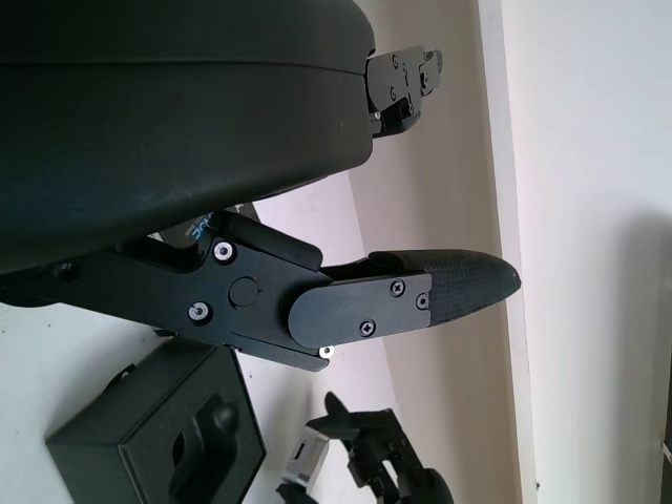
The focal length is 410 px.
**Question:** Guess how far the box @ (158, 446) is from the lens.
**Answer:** 5.8 inches

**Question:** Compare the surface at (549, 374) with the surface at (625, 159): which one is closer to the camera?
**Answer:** The surface at (625, 159)

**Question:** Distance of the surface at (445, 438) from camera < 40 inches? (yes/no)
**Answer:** Yes

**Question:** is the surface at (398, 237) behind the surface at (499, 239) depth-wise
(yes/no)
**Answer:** Yes

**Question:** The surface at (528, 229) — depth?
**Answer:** 19.6 inches

